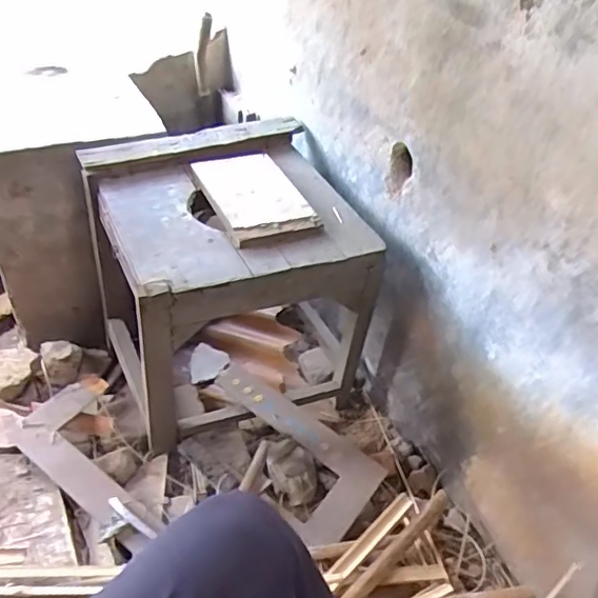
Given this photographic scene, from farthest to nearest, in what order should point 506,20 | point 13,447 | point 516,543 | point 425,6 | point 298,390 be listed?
point 298,390
point 13,447
point 516,543
point 425,6
point 506,20

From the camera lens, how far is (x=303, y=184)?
1.142 meters

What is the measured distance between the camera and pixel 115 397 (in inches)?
50.06

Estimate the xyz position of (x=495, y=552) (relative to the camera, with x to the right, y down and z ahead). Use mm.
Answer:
(336, 434, 1037)

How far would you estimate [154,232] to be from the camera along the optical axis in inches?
39.46

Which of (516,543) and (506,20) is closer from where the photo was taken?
(506,20)

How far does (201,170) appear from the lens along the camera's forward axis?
1.118 m

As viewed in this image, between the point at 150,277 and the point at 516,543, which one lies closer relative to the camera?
the point at 150,277

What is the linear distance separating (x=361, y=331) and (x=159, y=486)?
463mm

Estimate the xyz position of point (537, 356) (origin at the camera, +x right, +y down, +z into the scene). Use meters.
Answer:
(0.333, 0.080, 0.846)

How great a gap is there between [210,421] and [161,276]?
0.370 metres

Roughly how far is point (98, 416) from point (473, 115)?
84.3cm

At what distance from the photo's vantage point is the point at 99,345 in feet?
4.349

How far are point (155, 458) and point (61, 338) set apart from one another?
1.217 ft

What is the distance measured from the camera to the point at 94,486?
3.439ft

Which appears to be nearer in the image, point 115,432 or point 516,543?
point 516,543

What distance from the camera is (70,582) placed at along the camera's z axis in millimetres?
893

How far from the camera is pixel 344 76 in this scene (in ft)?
3.580

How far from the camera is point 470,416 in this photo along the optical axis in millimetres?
1035

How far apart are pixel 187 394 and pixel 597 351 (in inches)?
31.10

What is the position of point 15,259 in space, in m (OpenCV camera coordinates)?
(-0.564, -0.079, 1.204)

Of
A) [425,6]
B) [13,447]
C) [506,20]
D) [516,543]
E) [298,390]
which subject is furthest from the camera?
[298,390]

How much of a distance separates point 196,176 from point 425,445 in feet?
2.198
